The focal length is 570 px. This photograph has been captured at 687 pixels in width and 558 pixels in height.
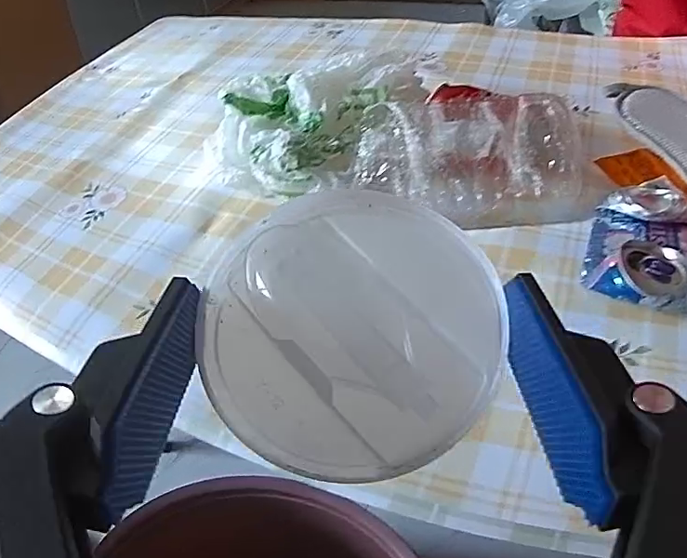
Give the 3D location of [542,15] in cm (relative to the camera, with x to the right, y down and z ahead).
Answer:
(46.6, -59.1, 116.2)

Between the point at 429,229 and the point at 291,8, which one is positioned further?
the point at 291,8

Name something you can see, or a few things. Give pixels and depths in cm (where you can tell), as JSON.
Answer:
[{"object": "clear round lid", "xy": [353, 336]}, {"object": "can", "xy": [646, 261], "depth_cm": 33.1}, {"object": "bin", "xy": [130, 545], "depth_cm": 39.2}]

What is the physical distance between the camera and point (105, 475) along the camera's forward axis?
7.2cm

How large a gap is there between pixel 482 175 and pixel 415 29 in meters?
0.382

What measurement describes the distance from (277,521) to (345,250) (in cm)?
36.8

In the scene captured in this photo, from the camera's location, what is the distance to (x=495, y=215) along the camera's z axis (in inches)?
16.17

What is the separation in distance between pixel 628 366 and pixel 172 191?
1.322ft

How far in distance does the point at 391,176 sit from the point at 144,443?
1.166ft

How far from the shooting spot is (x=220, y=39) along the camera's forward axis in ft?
2.494

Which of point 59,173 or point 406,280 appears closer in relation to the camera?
point 406,280

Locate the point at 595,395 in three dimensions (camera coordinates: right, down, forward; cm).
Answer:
(3.7, 1.9, 8.0)

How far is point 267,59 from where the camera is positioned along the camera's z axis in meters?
0.685

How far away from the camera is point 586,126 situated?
49.0cm

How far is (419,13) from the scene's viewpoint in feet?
6.355

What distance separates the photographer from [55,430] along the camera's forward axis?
0.072 metres

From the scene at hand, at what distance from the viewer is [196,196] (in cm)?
49.6

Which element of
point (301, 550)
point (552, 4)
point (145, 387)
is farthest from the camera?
point (552, 4)
